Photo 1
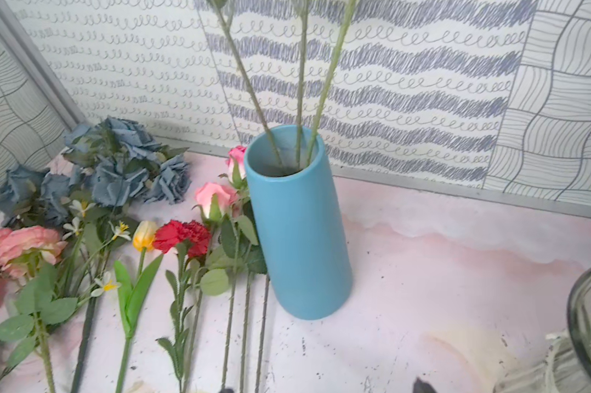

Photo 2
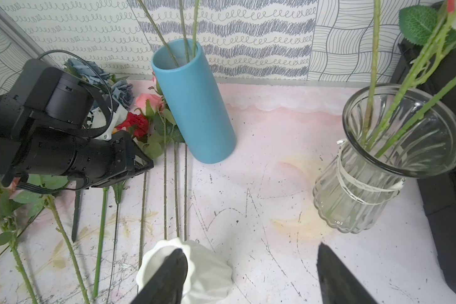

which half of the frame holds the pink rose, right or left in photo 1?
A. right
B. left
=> B
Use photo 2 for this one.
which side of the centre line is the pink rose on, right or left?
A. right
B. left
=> B
